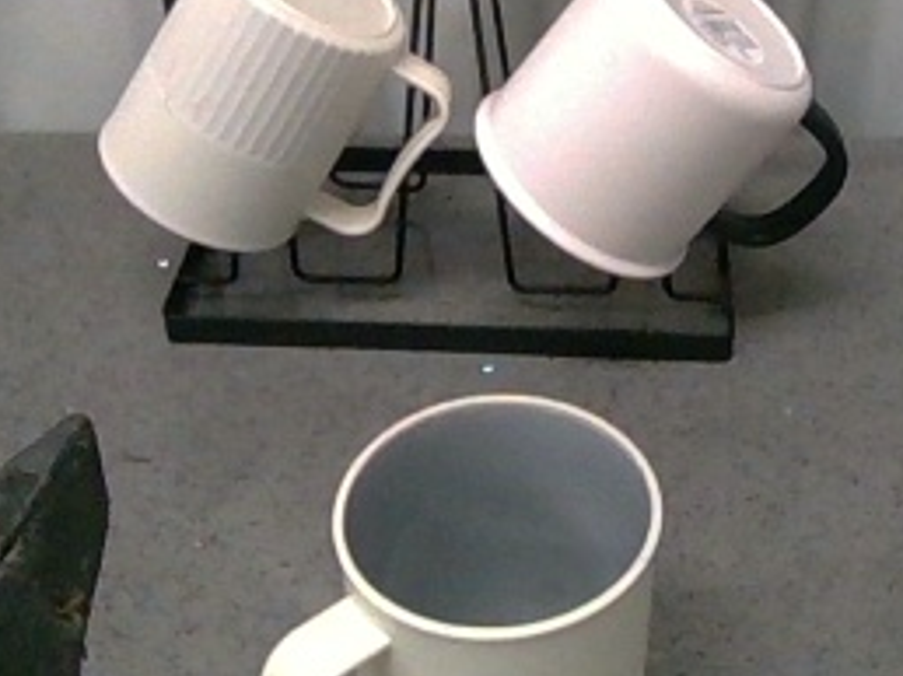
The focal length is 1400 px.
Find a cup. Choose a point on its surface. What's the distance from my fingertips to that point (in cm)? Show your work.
Where the fingertips would meet: pixel (646, 452), depth ≈ 10.0 cm
Cup: pixel (491, 516), depth ≈ 40.6 cm
Ahead = object depth - fingertip depth = 40.6 - 10.0 = 30.6 cm
Right of the fingertips ≈ -2.1 cm
Down from the fingertips ≈ 8.7 cm
Straight-line distance = √(ahead² + right² + down²) = √(30.6² + (-2.1)² + 8.7²) = 31.9 cm
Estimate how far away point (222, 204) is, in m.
0.494
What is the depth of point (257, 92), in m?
0.471
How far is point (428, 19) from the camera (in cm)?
51.9
